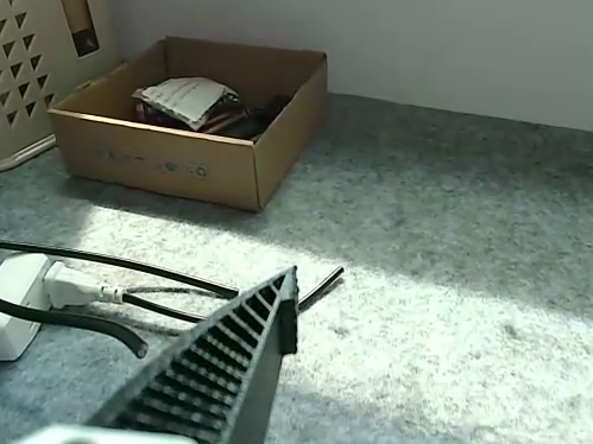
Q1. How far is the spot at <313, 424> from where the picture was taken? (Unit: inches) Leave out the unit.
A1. 9

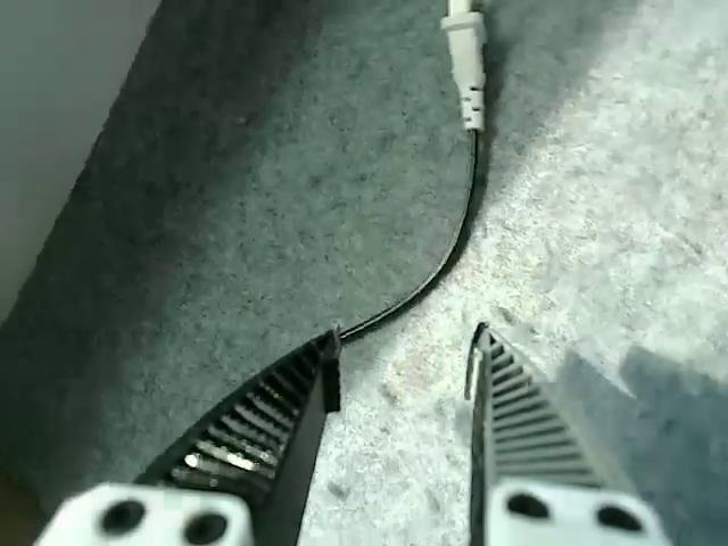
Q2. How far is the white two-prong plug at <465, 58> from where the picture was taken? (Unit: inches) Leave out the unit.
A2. 7

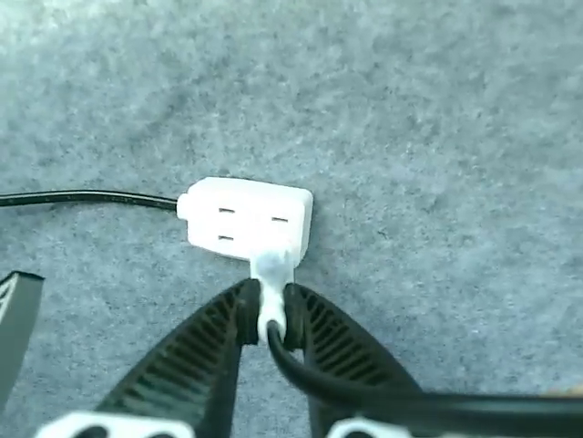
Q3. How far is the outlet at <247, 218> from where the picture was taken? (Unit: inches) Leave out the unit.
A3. 6

